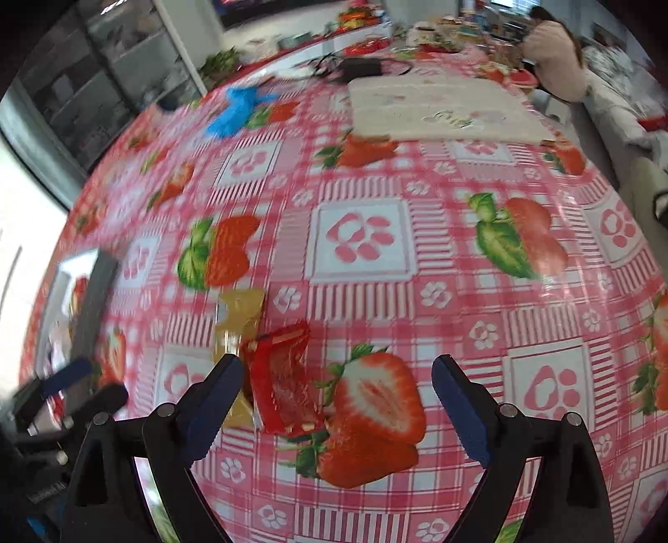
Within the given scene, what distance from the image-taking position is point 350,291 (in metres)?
0.166

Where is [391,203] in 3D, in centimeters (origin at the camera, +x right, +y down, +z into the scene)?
(4.3, -6.4, 19.0)

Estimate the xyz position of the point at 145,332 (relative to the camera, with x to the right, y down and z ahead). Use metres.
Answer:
(-0.174, 0.043, 0.186)

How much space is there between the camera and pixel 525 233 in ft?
0.514

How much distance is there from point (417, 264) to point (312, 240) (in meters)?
0.078

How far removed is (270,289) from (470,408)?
146 millimetres

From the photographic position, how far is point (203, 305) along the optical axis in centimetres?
18.4

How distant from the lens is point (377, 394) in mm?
136

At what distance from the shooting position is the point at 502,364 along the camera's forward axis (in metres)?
0.126

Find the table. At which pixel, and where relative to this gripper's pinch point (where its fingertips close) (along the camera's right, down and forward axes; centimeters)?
(459, 267), offset (8.1, -4.9, 2.8)

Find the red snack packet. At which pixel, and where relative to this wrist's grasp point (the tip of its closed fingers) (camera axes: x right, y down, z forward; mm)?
(284,380), offset (-29, 15, 4)

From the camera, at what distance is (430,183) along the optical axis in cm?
19.3

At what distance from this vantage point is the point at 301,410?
127 mm

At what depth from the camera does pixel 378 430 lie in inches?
4.99

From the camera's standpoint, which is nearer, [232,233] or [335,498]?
[335,498]

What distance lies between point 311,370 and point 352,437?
0.156 ft

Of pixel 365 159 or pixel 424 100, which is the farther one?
pixel 424 100

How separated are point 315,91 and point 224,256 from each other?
31.1 centimetres

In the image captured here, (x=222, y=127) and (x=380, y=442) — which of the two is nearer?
(x=380, y=442)
